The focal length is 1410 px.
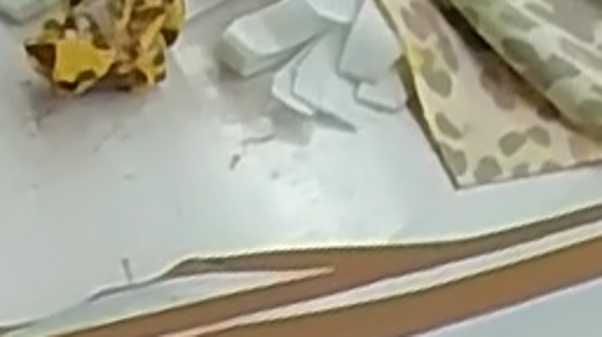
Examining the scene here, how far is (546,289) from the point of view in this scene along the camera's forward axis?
1.197 ft

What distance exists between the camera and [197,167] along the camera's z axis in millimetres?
451

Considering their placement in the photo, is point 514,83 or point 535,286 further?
point 514,83

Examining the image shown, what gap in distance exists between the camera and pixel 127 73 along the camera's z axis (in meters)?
0.466

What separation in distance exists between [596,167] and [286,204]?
0.326ft

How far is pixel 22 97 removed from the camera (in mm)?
475

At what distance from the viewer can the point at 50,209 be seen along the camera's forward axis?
437mm

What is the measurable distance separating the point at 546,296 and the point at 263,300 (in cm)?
7.5

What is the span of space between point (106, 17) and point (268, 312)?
0.422ft

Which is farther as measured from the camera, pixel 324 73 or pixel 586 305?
pixel 324 73

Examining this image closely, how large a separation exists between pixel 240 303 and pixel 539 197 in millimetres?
110

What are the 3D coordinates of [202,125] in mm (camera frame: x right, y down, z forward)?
(-33, -14, 467)

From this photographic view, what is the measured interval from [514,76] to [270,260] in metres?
0.130

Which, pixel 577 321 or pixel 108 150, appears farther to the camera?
pixel 108 150

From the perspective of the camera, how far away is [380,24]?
48.3cm

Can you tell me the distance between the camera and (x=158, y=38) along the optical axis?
1.535 feet

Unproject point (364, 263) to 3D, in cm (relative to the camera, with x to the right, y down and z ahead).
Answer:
(1.7, 2.6, 39.2)

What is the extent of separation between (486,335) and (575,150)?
126 millimetres

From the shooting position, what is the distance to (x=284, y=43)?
0.483 m

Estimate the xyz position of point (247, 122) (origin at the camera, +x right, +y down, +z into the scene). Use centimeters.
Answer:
(-1.8, -1.5, 46.9)

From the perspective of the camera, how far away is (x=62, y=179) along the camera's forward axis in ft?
1.468
